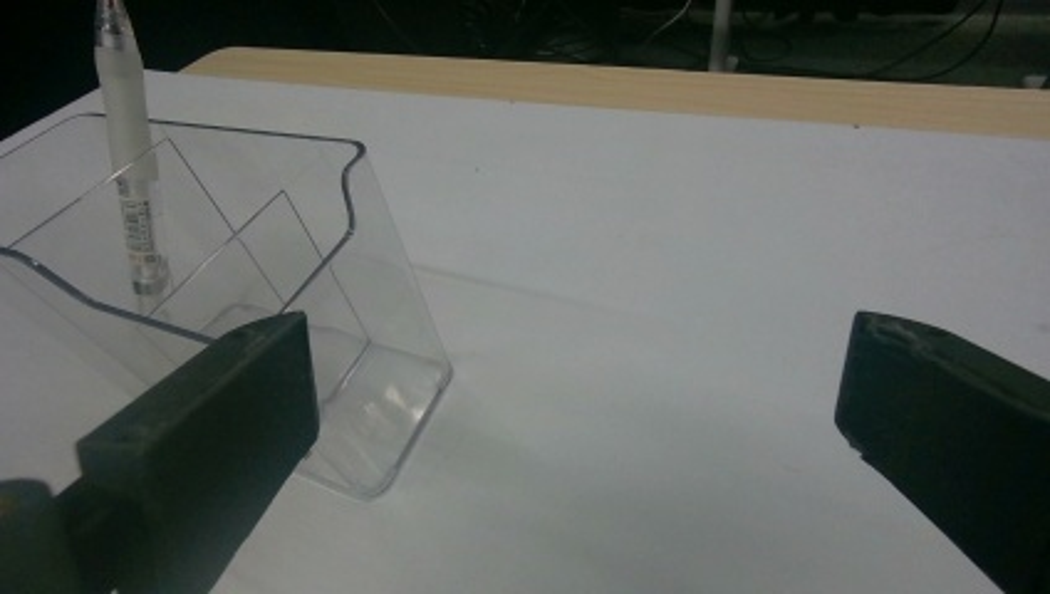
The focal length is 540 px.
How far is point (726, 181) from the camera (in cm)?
26.3
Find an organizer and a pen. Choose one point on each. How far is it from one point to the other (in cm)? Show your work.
Organizer: pixel (278, 241), depth ≈ 17.4 cm
Pen: pixel (130, 117), depth ≈ 17.3 cm
Offset in the image plane ≈ 6.2 cm
Depth offset = 17.4 - 17.3 = 0.1 cm
Straight-line distance = √(offset in the image plane² + depth offset²) = √(6.2² + 0.1²) = 6.2 cm
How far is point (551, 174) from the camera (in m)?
0.290
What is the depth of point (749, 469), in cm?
16.9
